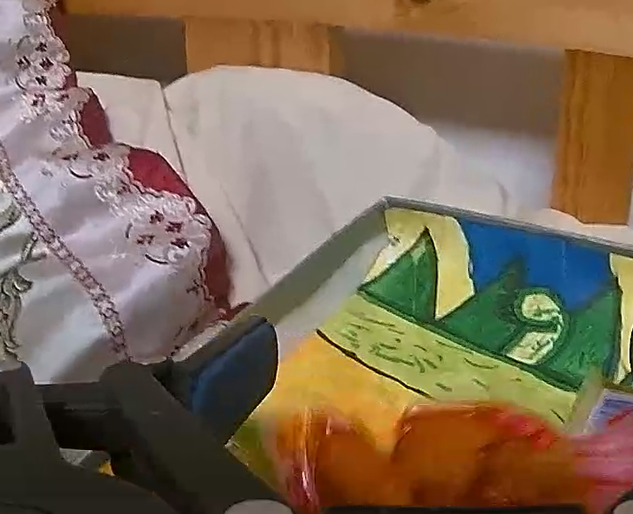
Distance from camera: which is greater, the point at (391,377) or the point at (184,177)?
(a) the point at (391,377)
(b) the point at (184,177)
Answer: b
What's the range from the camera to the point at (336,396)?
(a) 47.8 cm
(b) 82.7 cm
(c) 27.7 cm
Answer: c
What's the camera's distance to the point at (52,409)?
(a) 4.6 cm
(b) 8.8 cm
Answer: b
